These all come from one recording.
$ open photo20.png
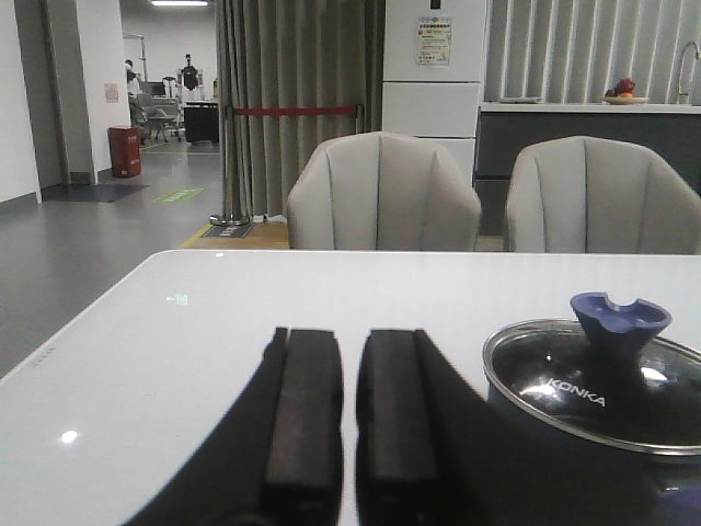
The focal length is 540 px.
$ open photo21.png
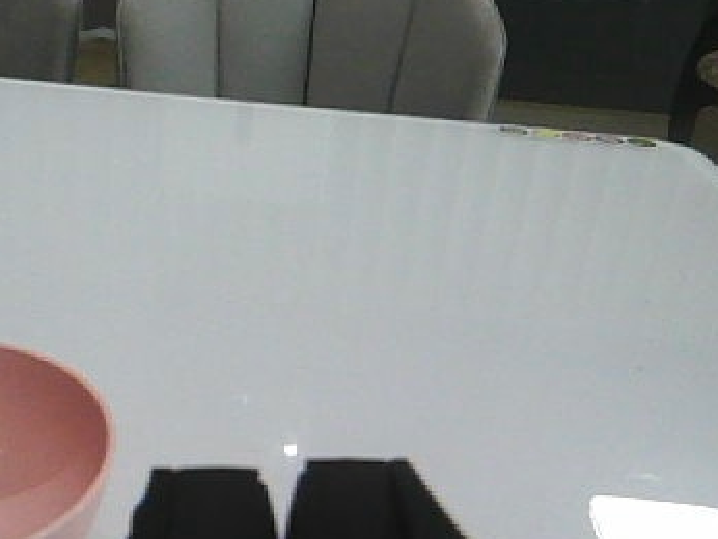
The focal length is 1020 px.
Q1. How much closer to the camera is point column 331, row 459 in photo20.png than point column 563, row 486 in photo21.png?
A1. 37.4 cm

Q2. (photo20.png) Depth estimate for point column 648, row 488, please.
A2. ~29.0 cm

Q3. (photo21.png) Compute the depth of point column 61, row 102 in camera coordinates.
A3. ~85.1 cm

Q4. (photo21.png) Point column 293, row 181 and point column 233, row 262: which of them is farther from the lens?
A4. point column 293, row 181

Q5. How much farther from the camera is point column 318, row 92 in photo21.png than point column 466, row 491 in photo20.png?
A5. 128.9 cm

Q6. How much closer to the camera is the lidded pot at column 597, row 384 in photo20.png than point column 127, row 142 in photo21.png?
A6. 44.2 cm

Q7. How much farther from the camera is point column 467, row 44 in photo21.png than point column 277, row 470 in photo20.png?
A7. 118.6 cm

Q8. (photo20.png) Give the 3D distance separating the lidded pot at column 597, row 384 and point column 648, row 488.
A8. ~6.5 cm

